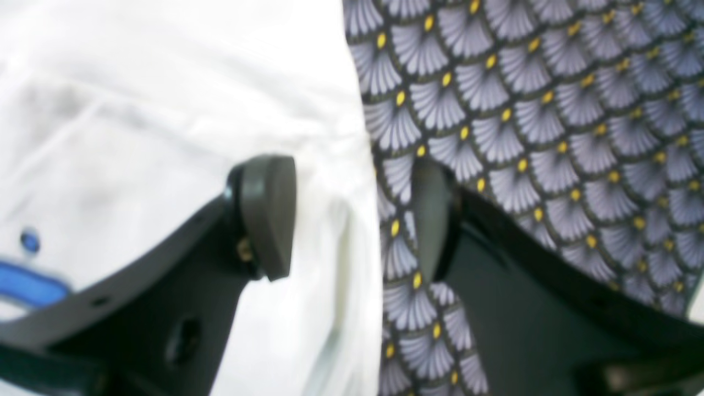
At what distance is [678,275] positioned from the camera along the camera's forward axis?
0.625 feet

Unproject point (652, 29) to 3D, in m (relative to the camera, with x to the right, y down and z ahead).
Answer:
(0.180, -0.101, 0.177)

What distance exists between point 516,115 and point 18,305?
257 millimetres

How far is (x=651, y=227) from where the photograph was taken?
184mm

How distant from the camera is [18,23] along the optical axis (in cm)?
12.3

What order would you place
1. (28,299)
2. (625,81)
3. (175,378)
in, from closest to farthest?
1. (175,378)
2. (28,299)
3. (625,81)

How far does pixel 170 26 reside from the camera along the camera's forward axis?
0.440ft

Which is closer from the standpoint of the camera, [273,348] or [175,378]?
[175,378]

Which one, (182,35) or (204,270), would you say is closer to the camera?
(204,270)

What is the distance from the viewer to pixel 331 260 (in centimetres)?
15.1

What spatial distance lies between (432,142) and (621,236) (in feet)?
0.440

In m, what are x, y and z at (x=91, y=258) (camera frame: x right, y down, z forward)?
(-0.117, 0.027, 0.134)

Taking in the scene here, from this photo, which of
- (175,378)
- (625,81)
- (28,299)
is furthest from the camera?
(625,81)

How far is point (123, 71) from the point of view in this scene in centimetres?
13.2

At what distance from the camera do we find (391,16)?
150mm

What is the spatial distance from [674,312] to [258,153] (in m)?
0.275

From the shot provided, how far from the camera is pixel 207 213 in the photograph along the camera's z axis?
0.274ft

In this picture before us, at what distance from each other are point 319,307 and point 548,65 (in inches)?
7.09

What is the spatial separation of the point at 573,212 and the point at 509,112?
71 millimetres

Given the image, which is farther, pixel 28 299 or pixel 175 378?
pixel 28 299

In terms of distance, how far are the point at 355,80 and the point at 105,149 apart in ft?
0.388

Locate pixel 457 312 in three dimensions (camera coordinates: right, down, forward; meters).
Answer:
(0.057, 0.063, 0.166)

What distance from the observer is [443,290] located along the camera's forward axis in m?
0.163
